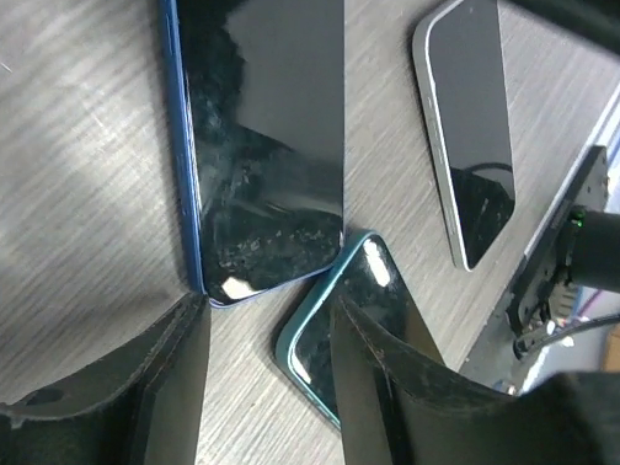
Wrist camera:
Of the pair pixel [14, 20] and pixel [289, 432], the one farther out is pixel [289, 432].
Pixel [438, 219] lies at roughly 267 mm from the camera.
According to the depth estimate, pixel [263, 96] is 159 mm from the camera.
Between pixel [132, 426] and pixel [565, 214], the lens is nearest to pixel [132, 426].
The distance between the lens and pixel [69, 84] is 119 mm.
